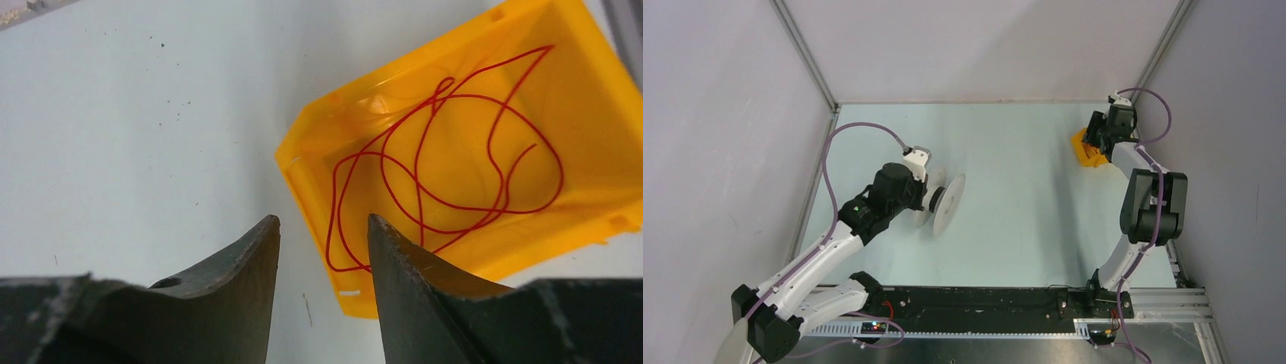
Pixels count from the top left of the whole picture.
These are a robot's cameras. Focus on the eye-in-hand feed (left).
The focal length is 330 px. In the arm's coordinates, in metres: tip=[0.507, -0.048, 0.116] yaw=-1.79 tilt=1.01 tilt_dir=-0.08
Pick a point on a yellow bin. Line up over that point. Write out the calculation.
Yellow bin: at (309, 176)
Spot straight below the gripper: (349, 220)
Error right in the picture ≈ -0.022 m
Error up in the picture ≈ 0.028 m
Picture right, in the arm's axes = (cos(yaw), sin(yaw)) = (cos(-1.79), sin(-1.79)) = (-0.217, -0.976)
Picture up, in the arm's axes = (-sin(yaw), cos(yaw)) = (0.976, -0.217)
Move = error right × picture right + error up × picture up = -0.022 × (-0.217, -0.976) + 0.028 × (0.976, -0.217) = (0.032, 0.015) m
Target = tip + move = (0.507, -0.048) + (0.032, 0.015) = (0.539, -0.033) m
Distance to move = √(0.032² + 0.015²) = 0.035 m
Lined up already (within 0.02 m)? 0.035 ≥ 0.02, so no
